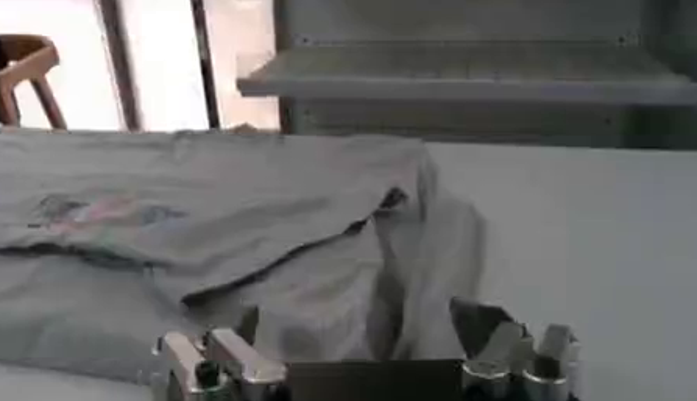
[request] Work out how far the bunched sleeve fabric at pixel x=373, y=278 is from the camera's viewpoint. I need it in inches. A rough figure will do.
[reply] about 12 inches
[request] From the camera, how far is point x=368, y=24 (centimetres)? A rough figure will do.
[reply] about 135 centimetres
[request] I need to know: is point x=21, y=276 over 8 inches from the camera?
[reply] yes
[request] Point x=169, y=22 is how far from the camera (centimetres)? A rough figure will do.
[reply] about 170 centimetres
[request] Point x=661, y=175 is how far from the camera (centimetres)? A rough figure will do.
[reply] about 42 centimetres
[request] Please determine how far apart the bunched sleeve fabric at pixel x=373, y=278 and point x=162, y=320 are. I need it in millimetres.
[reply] about 117 millimetres
